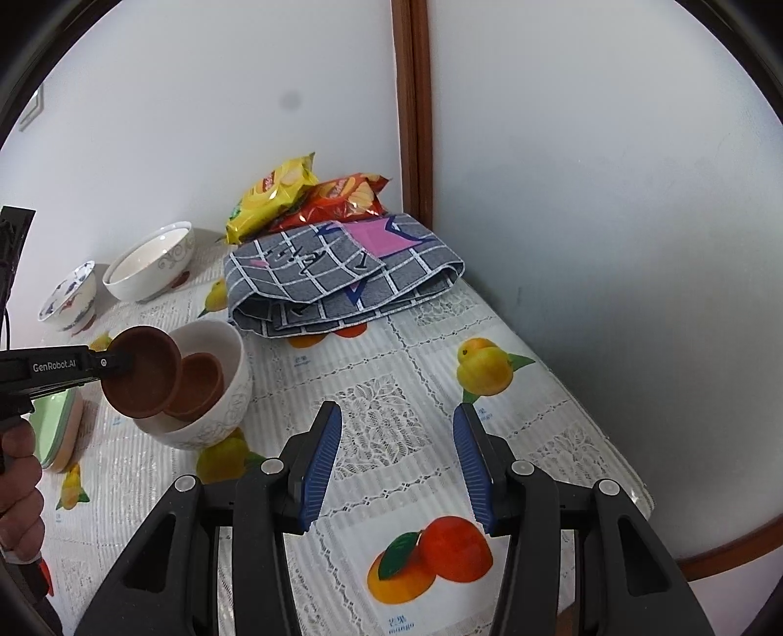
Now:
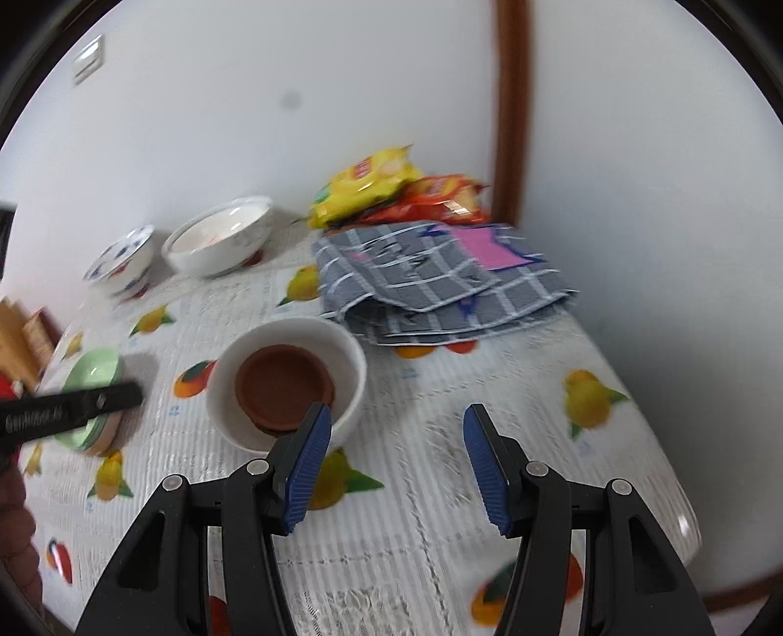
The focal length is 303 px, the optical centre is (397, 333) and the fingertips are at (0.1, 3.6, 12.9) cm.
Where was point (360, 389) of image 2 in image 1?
[235, 374]
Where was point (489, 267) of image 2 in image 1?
[379, 255]
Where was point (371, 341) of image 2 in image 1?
[264, 335]
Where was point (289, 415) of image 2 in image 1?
[194, 408]
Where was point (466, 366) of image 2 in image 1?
[354, 347]
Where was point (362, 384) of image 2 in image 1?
[237, 370]
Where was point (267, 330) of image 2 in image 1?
[174, 337]
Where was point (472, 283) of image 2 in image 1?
[359, 271]
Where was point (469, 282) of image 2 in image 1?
[356, 270]
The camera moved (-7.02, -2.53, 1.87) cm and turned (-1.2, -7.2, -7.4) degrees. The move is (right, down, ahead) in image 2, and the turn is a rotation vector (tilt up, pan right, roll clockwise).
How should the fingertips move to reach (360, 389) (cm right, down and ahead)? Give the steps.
In image 1: (235, 374)
Lens distortion: too large to triangulate
Depth: about 19.4 cm
Right of the camera = (x - centre x) * depth / focal length = (360 - 397) * 19.4 / 303 = -2.4 cm
Down from the camera = (y - centre y) * depth / focal length = (389 - 333) * 19.4 / 303 = 3.6 cm
From the fingertips = (right, down, depth) - fingertips = (-2.4, 3.6, 19.4) - (0.1, 3.6, 12.9) = (-2.5, 0.0, 6.5) cm
Between the fingers? no
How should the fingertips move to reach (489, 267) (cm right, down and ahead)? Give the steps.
In image 1: (379, 255)
Lens distortion: too large to triangulate
Depth: about 32.6 cm
Right of the camera: about 10.3 cm
Down from the camera: about -7.4 cm
From the fingertips = (right, down, depth) - fingertips = (10.3, -7.4, 32.6) - (0.1, 3.6, 12.9) = (10.2, -11.0, 19.7) cm
Between the fingers? no
